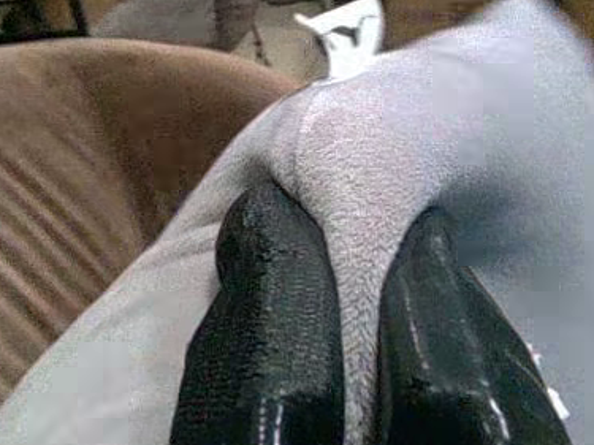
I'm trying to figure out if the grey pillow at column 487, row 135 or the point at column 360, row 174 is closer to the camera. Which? The point at column 360, row 174 sits closer.
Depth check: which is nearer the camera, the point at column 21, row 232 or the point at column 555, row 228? The point at column 555, row 228, I think.
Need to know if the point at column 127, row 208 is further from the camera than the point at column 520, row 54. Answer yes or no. Yes
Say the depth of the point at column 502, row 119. Its depth is about 4.3 inches.
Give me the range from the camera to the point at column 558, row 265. It's roughly 4.6 inches from the lens.
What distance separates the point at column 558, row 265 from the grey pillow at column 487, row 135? About 1.3 inches.
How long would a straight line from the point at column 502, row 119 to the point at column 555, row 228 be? About 0.9 inches, straight-line.
